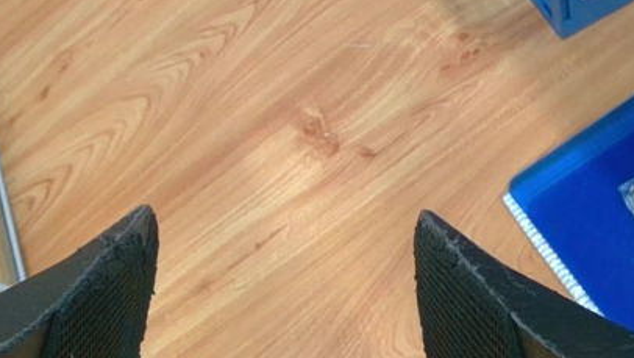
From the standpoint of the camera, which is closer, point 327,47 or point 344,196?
point 344,196

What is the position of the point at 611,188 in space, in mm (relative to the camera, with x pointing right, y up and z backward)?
(130, -4, -304)

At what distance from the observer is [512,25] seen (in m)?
0.34

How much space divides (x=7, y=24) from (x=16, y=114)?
8.2 centimetres

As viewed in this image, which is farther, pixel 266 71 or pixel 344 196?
pixel 266 71

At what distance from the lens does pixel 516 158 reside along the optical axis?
1.069ft

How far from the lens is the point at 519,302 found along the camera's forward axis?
9.5 cm

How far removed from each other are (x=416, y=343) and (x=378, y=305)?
2.5 cm

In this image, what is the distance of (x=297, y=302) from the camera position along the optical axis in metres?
0.35

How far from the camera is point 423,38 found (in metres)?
0.36

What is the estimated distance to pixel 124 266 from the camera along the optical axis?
4.58 inches

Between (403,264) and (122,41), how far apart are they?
244 mm

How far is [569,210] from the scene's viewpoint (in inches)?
12.14

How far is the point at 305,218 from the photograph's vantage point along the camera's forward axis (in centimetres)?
35.8

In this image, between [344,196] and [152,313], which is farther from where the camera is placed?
[152,313]

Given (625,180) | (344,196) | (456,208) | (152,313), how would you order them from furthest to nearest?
1. (152,313)
2. (344,196)
3. (456,208)
4. (625,180)

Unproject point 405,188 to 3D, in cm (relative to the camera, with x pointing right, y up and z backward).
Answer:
(4.4, -0.4, -34.2)

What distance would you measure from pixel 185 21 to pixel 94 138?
9.5 cm

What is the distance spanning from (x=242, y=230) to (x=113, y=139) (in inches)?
4.56

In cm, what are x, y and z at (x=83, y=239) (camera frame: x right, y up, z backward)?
(-14.3, -3.7, -40.8)

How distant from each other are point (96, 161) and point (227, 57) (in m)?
0.11

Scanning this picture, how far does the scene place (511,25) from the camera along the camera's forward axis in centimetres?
34.4

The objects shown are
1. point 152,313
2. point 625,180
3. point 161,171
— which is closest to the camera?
point 625,180
